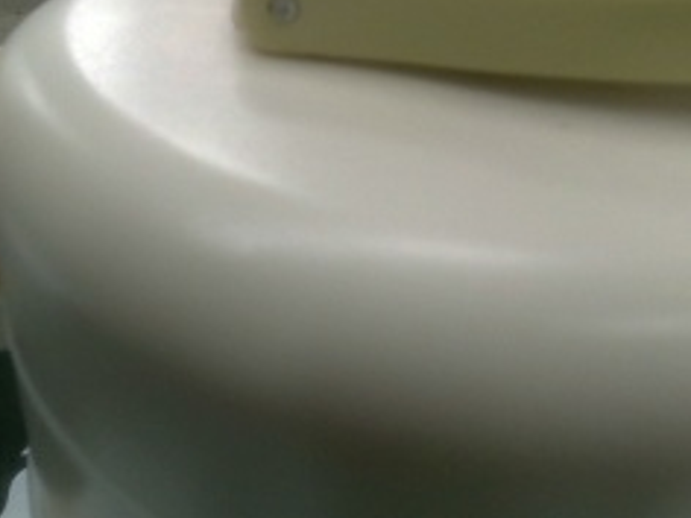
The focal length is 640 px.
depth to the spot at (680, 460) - 4.8 centimeters.
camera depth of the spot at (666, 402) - 4.7 centimeters.
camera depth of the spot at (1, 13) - 121.3 centimeters.
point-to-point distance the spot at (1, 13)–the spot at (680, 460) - 146.4 centimeters.
